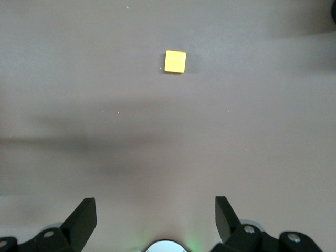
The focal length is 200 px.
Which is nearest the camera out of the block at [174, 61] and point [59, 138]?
The block at [174, 61].

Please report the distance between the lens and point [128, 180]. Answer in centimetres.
Roughly 64.1 cm.

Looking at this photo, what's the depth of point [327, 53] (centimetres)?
Roughly 52.2 cm.

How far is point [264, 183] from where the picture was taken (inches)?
Roughly 24.7 in.

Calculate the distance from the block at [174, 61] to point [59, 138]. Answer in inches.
Roughly 16.2 in.

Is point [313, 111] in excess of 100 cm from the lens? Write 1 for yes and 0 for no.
0

